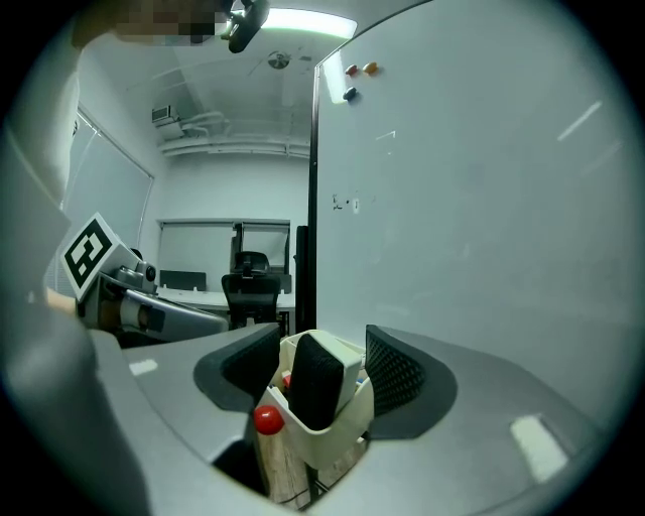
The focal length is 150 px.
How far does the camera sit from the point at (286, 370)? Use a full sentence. From the lens, the point at (286, 370) is about 17.6 centimetres away.
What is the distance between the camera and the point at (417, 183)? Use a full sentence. The point at (417, 183) lies at roughly 13.2 centimetres from the camera.
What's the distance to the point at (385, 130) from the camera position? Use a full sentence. The point at (385, 130) has a depth from the camera of 15.7 centimetres.
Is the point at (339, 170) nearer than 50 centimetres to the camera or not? Yes.
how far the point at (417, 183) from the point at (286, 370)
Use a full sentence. The real-world distance between the point at (417, 183) and the point at (286, 370) is approximately 27.6 centimetres.
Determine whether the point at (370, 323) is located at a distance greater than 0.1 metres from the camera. Yes.
